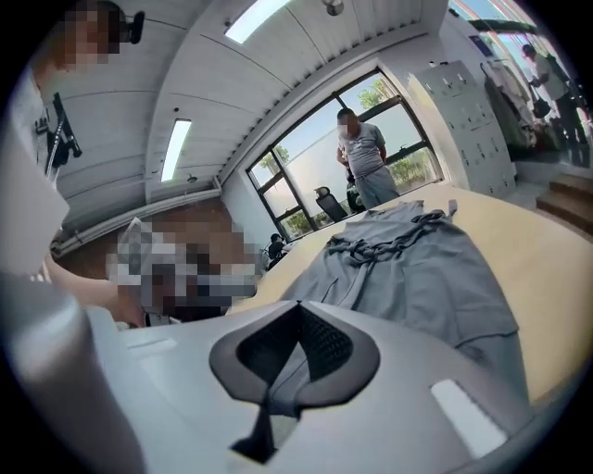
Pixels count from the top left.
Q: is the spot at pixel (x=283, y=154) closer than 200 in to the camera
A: yes
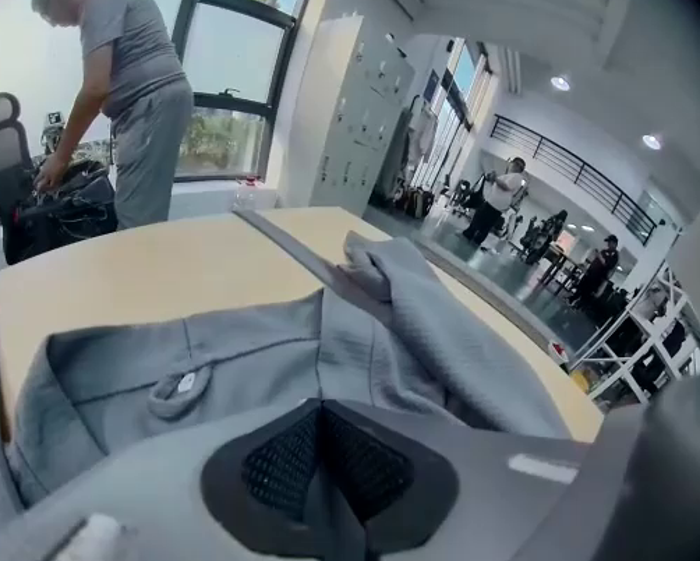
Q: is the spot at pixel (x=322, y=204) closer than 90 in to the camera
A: yes
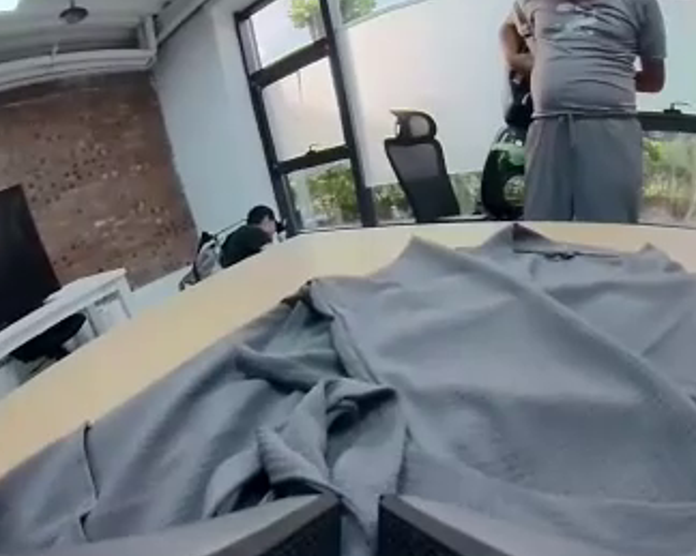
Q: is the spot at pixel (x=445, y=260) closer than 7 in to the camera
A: no
